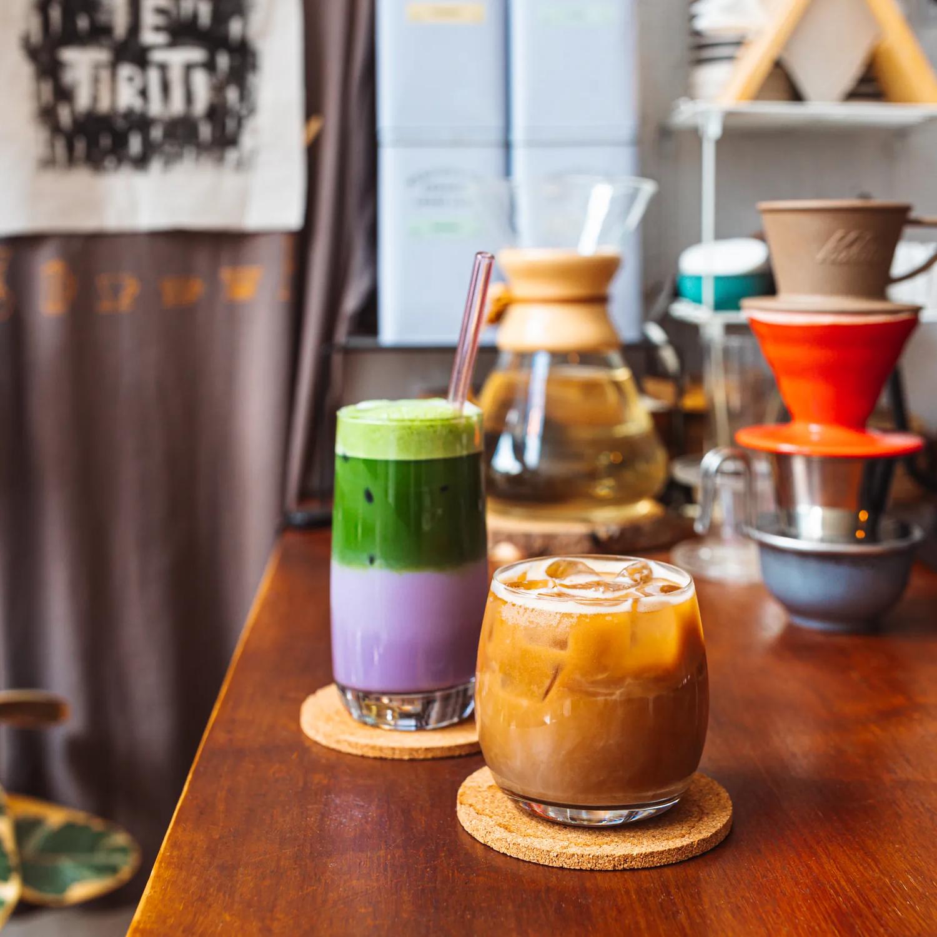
Estimate depth: the red ceramic pour-over dripper at (829, 378).
A) 0.567 m B) 1.631 m C) 2.766 m D) 0.961 m
D) 0.961 m
Estimate depth: point (505, 411).
A) 1.112 m B) 1.860 m
A) 1.112 m
Estimate depth: the round cork coaster at (596, 844).
A) 2.676 m B) 1.371 m C) 5.225 m D) 0.702 m
D) 0.702 m
Estimate depth: the rocks glass of iced coffee at (591, 686).
A) 0.248 m B) 1.166 m C) 0.416 m D) 0.696 m
D) 0.696 m
Estimate depth: point (455, 644).
A) 1.429 m B) 0.805 m
B) 0.805 m
Estimate depth: the tall glass of iced matcha latte at (408, 562).
A) 1.686 m B) 0.798 m
B) 0.798 m
Distance of the glass carafe at (566, 397) from the lens?
A) 1.776 m B) 0.686 m C) 2.857 m D) 1.104 m
D) 1.104 m
Depth estimate for point (579, 516), please.
A) 1.128 m B) 1.948 m
A) 1.128 m
